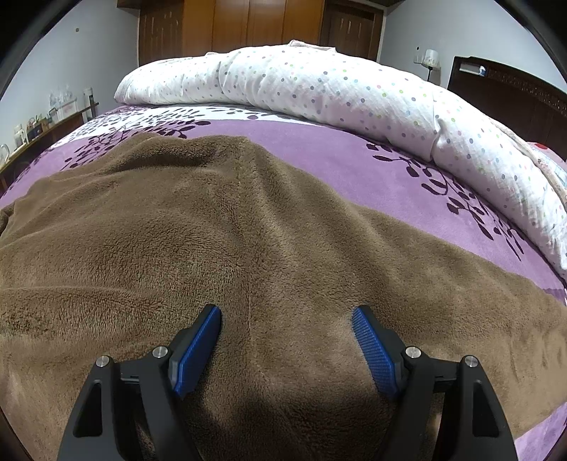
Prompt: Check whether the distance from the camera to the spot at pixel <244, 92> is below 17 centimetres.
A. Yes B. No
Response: B.

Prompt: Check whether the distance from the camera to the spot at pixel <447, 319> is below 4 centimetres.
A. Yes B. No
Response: B.

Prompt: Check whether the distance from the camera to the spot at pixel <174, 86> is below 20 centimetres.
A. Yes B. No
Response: B.

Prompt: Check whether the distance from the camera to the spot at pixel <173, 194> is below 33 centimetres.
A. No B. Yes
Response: B.

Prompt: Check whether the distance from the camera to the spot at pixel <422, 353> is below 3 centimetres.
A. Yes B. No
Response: B.

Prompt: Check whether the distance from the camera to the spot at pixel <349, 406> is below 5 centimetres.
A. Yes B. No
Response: B.

